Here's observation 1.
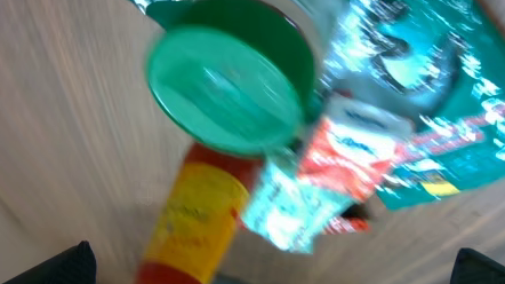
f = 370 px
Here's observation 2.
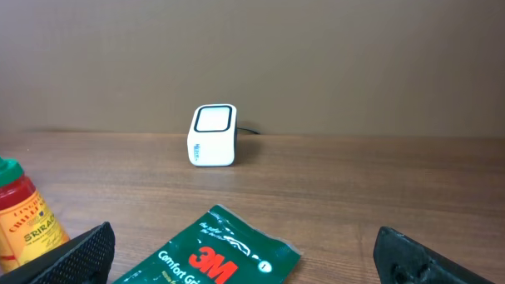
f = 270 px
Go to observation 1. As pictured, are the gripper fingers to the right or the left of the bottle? right
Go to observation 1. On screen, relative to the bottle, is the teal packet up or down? up
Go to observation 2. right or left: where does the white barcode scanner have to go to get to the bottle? left
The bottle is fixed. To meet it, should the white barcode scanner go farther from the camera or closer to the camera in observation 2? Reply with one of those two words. closer
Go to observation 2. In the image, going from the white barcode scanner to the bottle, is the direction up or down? down
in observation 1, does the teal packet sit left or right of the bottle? right
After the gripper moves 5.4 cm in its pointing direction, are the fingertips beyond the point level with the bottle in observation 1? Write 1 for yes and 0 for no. 0
